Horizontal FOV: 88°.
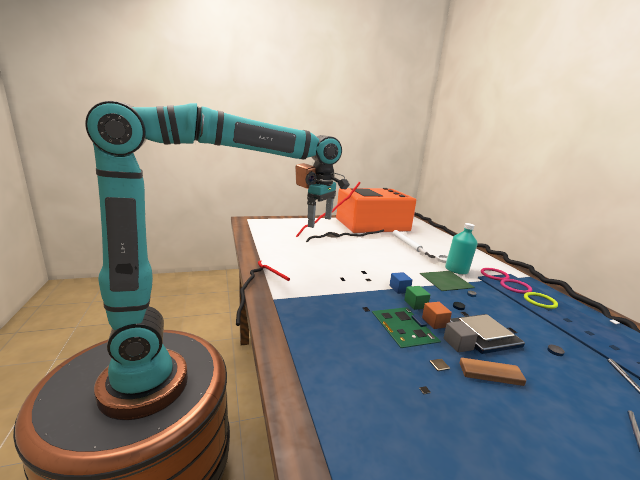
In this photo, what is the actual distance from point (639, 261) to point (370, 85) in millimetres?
2103

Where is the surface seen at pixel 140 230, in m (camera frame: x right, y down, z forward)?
(-0.476, -0.025, 0.880)

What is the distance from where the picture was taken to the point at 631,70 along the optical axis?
154.4cm

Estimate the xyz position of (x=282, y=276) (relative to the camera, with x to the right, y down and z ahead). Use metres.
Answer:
(-0.120, 0.116, 1.060)

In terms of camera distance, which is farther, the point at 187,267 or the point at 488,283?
the point at 187,267

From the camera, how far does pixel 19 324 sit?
6.584 ft

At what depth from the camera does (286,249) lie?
1.397 m

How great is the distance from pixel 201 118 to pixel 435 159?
2.510 m

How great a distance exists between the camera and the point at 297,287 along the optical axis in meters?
1.090

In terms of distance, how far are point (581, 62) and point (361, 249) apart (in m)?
1.571

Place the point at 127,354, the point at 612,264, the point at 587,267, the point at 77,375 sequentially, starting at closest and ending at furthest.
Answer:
1. the point at 127,354
2. the point at 77,375
3. the point at 612,264
4. the point at 587,267

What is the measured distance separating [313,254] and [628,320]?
1048mm

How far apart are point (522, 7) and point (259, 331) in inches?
98.84

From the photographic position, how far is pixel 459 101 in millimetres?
2622

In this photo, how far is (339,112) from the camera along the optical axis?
273.0 centimetres

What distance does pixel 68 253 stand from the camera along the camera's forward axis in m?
2.504

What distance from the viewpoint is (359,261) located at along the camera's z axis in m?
1.332

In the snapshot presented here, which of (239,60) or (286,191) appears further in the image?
(286,191)

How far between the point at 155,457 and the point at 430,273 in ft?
3.411

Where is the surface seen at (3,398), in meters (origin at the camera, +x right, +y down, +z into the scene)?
(-1.436, 0.719, 1.507)

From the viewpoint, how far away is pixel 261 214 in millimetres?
2835

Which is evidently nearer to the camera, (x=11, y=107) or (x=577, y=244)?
(x=577, y=244)

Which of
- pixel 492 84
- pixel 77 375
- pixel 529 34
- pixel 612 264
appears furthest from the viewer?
pixel 492 84
